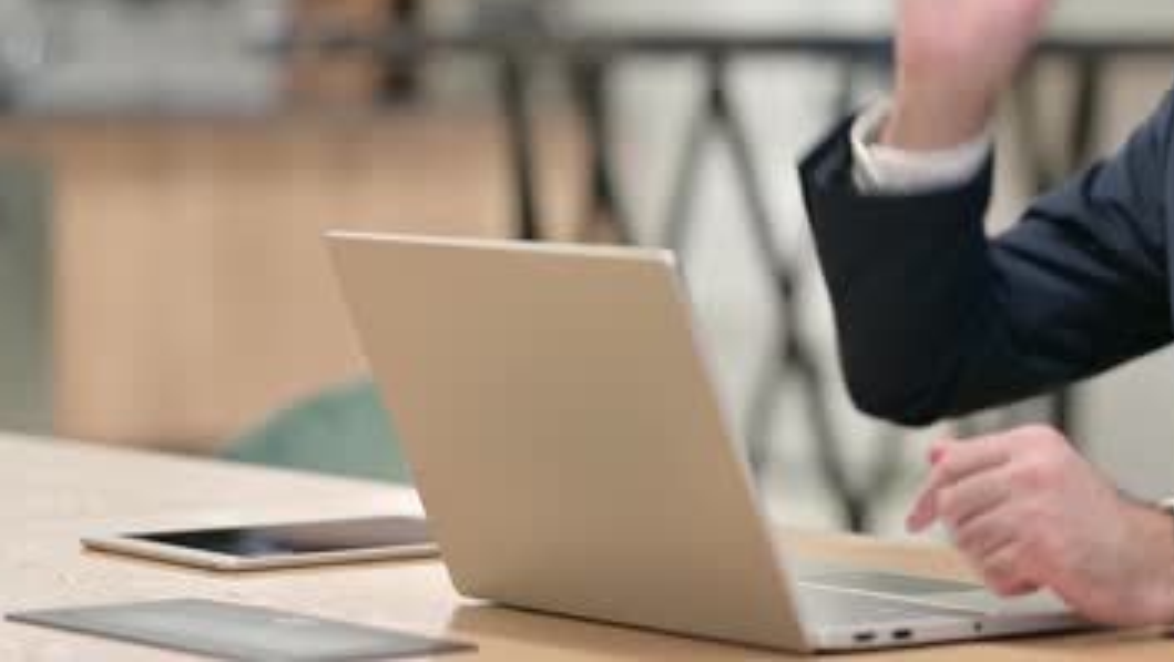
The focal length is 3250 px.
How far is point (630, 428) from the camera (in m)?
1.685
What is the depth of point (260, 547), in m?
2.035
